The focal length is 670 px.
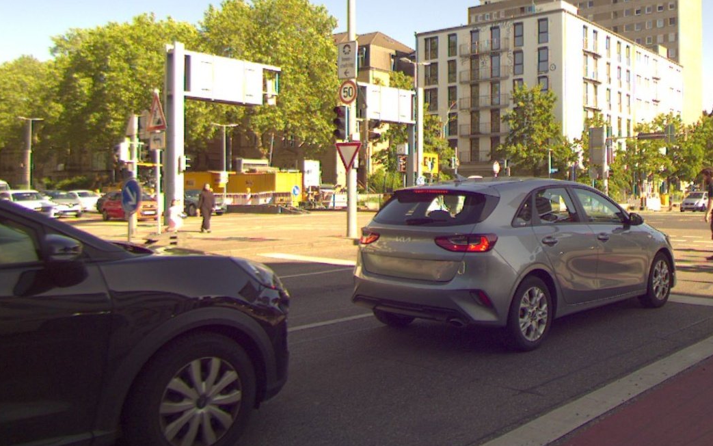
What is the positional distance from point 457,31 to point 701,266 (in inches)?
2508

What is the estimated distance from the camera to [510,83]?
2602 inches

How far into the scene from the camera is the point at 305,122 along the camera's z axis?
257 ft

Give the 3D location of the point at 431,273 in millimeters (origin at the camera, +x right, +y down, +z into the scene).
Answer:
(620, 401, 5571)

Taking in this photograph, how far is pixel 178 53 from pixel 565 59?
44552 mm

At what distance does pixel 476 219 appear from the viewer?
5.50 meters

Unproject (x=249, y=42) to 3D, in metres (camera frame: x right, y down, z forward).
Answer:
(-10.33, -17.10, 67.90)

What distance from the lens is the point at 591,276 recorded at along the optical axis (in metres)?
6.42

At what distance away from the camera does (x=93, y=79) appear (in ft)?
263

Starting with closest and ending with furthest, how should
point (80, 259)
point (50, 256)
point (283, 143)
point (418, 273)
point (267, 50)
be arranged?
point (50, 256)
point (80, 259)
point (418, 273)
point (267, 50)
point (283, 143)

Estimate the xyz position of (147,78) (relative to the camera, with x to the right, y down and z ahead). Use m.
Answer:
(-23.06, -15.68, 79.33)

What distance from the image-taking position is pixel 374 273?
5.94 metres

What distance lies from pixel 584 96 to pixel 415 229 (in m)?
65.8

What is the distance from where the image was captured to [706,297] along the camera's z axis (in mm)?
7656

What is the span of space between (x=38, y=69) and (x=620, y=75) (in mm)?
68425

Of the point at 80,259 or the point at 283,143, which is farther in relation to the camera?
the point at 283,143

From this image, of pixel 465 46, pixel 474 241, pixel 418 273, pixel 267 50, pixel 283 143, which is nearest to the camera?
pixel 474 241

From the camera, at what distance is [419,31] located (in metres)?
74.1

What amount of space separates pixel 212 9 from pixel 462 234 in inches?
2752

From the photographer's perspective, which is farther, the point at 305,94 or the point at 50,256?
the point at 305,94

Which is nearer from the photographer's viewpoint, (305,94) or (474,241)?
(474,241)

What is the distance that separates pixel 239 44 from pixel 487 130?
84.1ft

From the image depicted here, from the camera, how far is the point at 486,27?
67788mm
